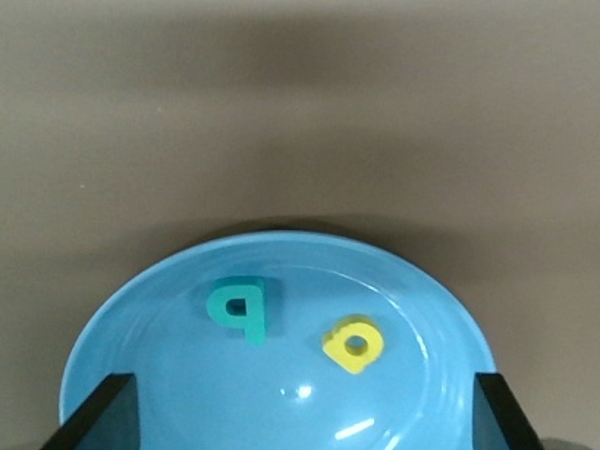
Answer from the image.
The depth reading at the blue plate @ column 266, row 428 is 28.5 cm.
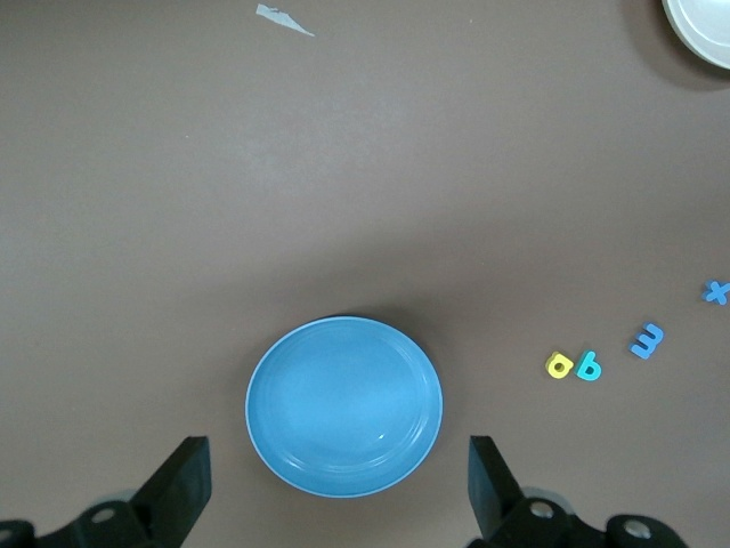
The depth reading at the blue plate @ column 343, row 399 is 46.2 cm.
